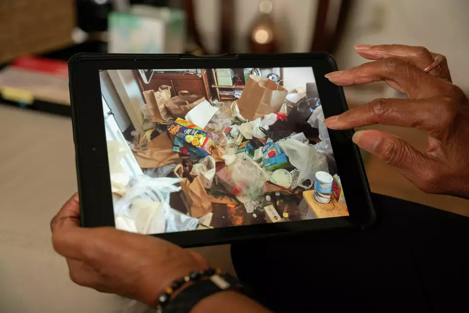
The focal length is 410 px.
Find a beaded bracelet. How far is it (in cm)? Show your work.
Pixel: (182, 282)
Opposite edges: (157, 299), (219, 268)
Span in the image = √((219 − 157)² + (299 − 268)²) = 69 px
Actual span ≈ 5.2 cm
Depth = focal length × actual span ÷ span in the image = 410 × 5.2 ÷ 69 = 30.9 cm
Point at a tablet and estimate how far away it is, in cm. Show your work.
Pixel: (213, 146)
Opposite edges: (74, 129), (362, 166)
Span in the image = √((362 − 74)² + (166 − 129)²) = 290 px
Actual span ≈ 28.0 cm
Depth = focal length × actual span ÷ span in the image = 410 × 28.0 ÷ 290 = 39.6 cm
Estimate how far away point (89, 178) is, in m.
0.348
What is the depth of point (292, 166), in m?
0.413
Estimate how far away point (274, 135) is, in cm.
42.4
